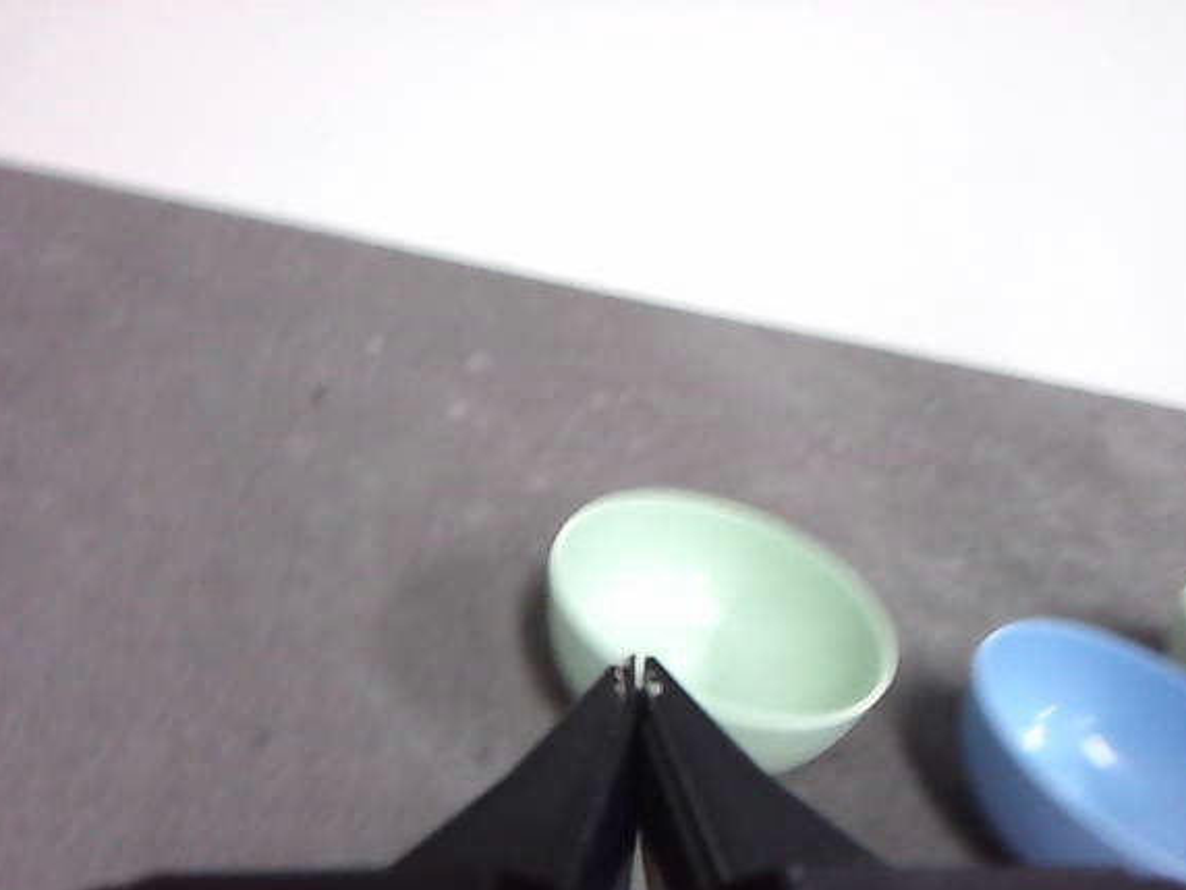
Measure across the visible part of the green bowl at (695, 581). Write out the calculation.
Physical size ≈ 13.4 cm
Opposite edges: (550, 556), (884, 688)
Size in pixels = √((884 - 550)² + (688 - 556)²) = 359 px
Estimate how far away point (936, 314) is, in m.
0.923
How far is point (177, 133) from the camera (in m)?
0.700
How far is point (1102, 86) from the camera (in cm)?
82.7
